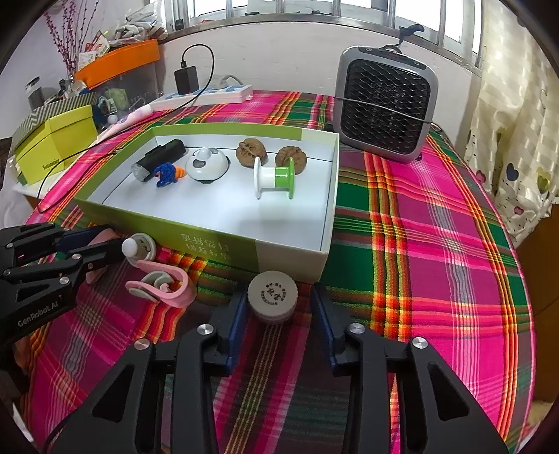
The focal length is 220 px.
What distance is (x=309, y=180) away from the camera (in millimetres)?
193

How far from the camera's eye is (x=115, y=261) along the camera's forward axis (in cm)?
12.9

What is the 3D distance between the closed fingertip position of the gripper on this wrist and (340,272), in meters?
0.042

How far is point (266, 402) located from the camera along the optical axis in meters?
0.086

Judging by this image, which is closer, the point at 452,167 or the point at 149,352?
the point at 149,352

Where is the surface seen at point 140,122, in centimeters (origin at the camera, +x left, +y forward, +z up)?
(30.4, 35.5, 24.6)

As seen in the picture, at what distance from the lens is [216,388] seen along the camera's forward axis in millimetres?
90

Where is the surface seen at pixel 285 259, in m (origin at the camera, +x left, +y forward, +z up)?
(-0.004, 0.113, -0.013)

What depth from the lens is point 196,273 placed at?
13.4cm

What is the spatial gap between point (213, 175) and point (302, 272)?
128 mm

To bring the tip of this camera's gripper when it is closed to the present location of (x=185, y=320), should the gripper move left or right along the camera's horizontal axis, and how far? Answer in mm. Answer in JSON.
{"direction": "left", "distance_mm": 57}

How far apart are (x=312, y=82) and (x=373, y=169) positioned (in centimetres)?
39.3

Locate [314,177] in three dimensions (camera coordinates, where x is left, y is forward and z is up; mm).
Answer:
(-34, 195, 53)

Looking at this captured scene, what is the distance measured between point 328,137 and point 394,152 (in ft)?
0.277

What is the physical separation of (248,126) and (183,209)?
10.8 cm

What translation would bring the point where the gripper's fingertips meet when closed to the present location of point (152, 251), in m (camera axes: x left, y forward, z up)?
(0.090, 0.004, 0.024)

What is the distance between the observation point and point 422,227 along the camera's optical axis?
0.159 m

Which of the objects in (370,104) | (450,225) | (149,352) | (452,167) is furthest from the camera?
(452,167)

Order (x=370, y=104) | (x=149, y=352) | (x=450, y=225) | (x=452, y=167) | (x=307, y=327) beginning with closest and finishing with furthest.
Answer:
(x=149, y=352)
(x=307, y=327)
(x=450, y=225)
(x=370, y=104)
(x=452, y=167)

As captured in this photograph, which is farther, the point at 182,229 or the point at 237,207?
the point at 237,207

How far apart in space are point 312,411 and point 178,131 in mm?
297

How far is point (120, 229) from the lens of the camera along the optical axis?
0.149 metres

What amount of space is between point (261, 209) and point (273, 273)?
0.070 metres

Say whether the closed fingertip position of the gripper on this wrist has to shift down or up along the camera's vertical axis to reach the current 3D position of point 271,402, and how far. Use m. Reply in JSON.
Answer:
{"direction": "down", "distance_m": 0.051}

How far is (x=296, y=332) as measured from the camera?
0.112m

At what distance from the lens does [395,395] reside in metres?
0.082

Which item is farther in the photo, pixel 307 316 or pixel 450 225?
pixel 450 225
